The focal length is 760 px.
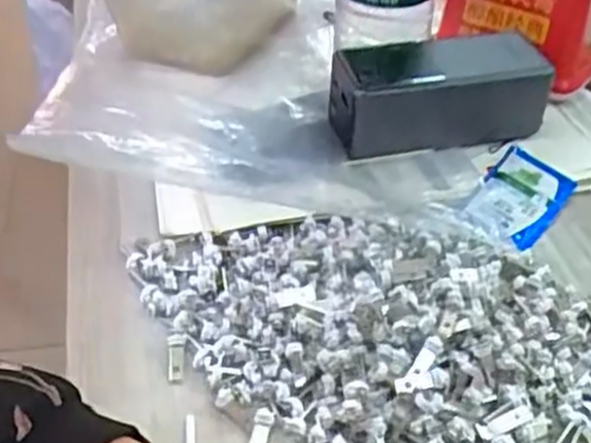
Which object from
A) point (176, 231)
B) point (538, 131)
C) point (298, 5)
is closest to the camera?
point (176, 231)

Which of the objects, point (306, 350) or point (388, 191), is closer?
point (306, 350)

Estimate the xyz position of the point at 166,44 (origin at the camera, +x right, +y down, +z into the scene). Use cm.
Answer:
(-8.5, -11.7, 50.8)

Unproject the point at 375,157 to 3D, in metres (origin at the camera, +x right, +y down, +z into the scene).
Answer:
(0.048, -0.038, 0.452)

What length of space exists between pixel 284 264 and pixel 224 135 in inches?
3.34

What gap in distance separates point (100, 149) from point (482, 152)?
0.227 meters

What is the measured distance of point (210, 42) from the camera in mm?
507

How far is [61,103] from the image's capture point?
1.313 ft

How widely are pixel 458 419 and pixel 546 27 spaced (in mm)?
283

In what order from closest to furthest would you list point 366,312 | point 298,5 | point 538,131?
1. point 366,312
2. point 538,131
3. point 298,5

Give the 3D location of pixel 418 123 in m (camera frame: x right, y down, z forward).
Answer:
(0.072, -0.058, 0.448)

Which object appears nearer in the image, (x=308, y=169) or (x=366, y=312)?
(x=366, y=312)

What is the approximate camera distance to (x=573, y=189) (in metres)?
0.438

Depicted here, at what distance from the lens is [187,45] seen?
50.8cm

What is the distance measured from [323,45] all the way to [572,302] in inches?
10.73

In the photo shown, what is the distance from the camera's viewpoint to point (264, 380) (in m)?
0.334

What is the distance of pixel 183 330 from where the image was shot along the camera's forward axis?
36.1 cm

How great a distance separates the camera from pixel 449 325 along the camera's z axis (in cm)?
33.5

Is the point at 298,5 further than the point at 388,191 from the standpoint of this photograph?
Yes

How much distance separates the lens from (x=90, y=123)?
0.377m

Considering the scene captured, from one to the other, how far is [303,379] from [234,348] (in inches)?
1.41

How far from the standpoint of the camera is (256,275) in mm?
376

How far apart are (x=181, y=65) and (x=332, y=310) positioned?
24.6cm
